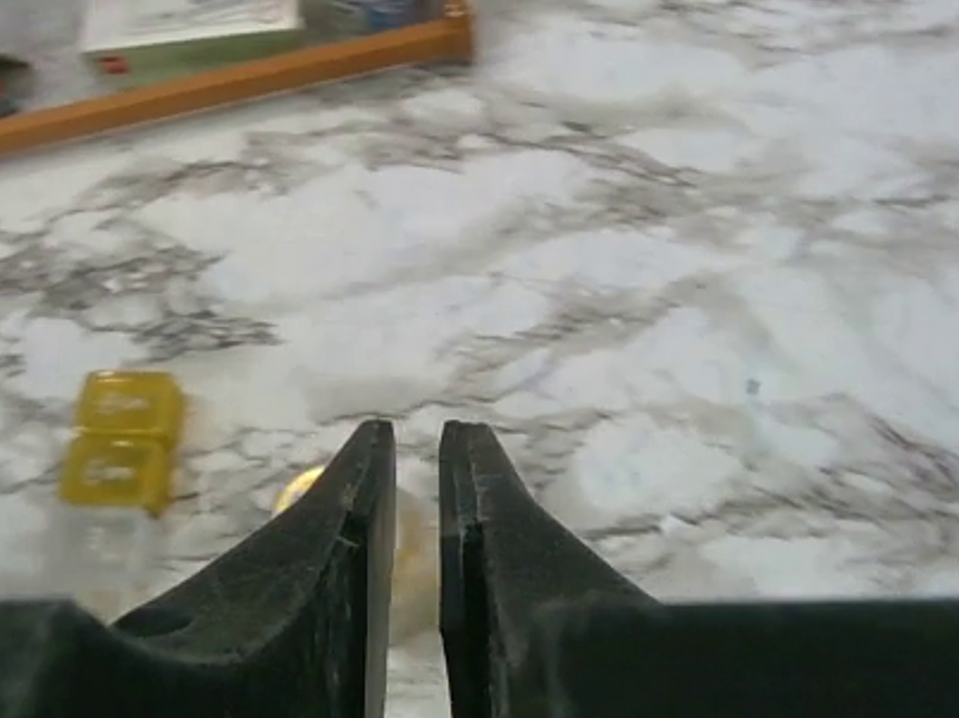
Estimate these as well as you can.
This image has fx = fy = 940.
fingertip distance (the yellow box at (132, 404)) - 27.7 cm.
